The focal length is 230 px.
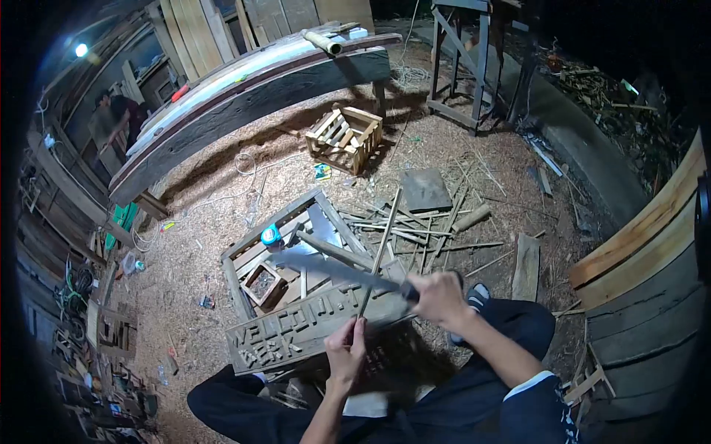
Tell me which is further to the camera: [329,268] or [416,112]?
[416,112]

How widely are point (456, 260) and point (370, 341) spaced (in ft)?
1.593

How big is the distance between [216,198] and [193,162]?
467 mm

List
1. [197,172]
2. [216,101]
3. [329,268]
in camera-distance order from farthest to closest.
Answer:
[197,172]
[216,101]
[329,268]

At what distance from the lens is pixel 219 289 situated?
96.8 cm

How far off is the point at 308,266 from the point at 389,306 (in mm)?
250

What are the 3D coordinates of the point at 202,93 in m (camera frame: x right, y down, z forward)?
(-0.971, -0.808, 0.927)

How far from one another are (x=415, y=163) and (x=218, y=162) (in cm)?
128.4

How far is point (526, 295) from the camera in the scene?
0.736 m

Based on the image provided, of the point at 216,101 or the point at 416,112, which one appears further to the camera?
the point at 416,112

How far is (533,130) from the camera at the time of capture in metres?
1.324

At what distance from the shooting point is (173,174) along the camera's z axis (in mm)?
1274

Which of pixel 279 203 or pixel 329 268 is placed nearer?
pixel 329 268

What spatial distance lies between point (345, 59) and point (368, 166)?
1.921 ft

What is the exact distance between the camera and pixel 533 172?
43.05 inches

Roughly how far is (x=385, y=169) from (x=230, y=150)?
102.6 centimetres

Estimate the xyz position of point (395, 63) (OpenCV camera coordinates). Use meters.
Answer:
(0.303, -1.616, 1.792)

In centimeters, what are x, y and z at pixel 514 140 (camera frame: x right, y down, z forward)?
(100.0, -58.7, 119.9)

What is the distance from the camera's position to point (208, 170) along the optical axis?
4.246ft

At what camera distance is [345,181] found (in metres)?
1.176

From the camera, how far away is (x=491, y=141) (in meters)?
1.202

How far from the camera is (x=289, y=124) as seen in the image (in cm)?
131.8

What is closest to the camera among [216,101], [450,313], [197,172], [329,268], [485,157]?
[450,313]
